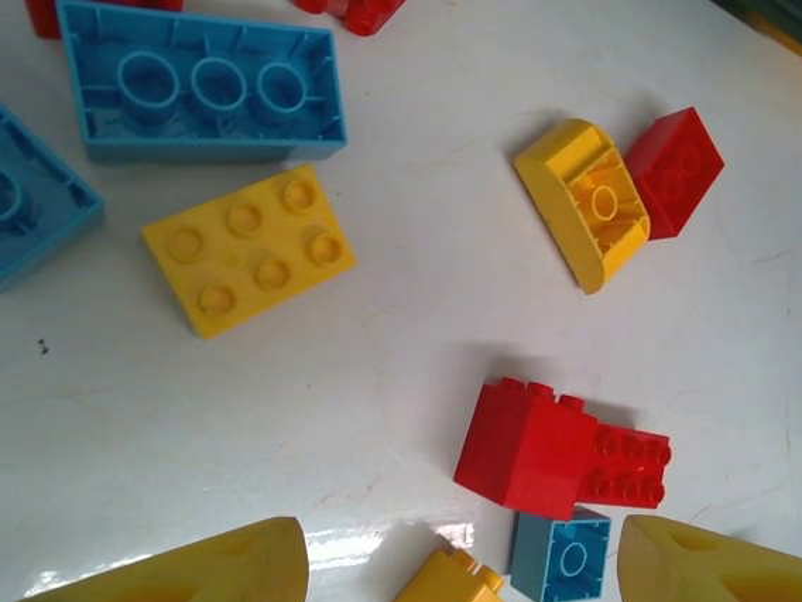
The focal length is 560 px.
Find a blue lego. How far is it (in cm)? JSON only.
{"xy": [559, 554], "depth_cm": 20.7}
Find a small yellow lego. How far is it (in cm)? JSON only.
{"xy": [268, 240], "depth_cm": 15.1}
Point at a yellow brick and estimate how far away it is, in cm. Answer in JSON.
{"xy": [572, 170], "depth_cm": 20.5}
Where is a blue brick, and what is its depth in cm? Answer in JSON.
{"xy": [48, 205], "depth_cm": 12.9}
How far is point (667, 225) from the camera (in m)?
0.228
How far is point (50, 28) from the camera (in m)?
0.134
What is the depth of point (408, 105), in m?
0.191
